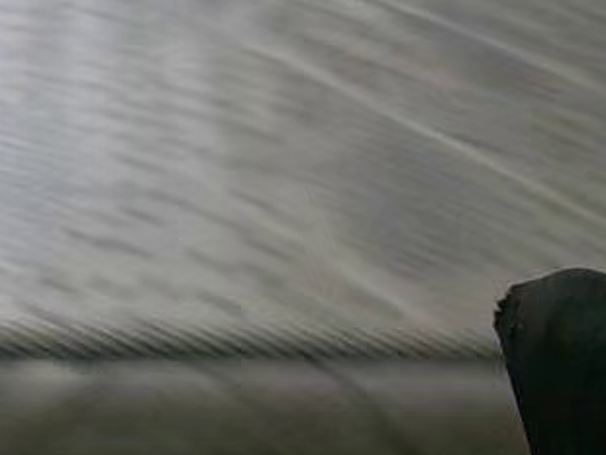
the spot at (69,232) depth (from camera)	10.3in
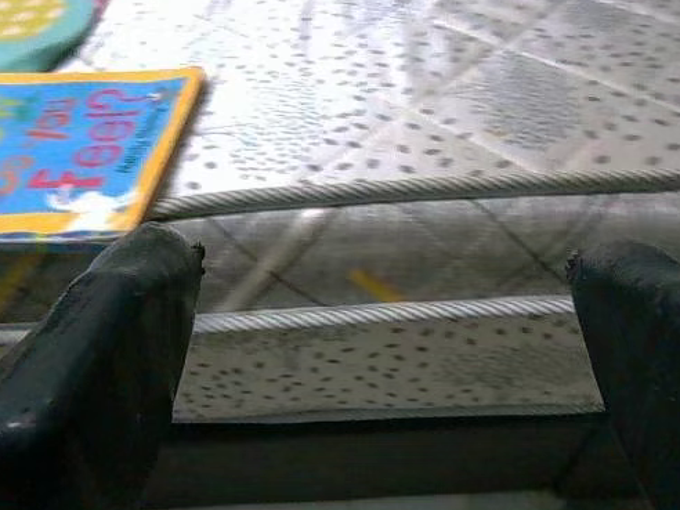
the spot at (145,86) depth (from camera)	15.2in
